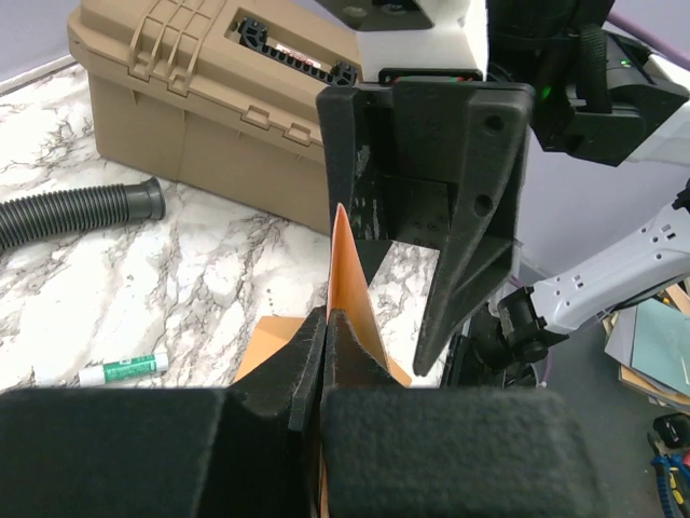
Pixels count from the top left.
The camera's distance to the spot at pixel column 477, row 280 comes out to 8.6 in.
Measured from the camera, the spot at pixel column 67, row 264 is 18.5 in away.
The distance between the lens and the spot at pixel column 254, row 54 is 18.1 in.
Looking through the camera, the spot at pixel column 509, row 334 is about 22.5 in away.
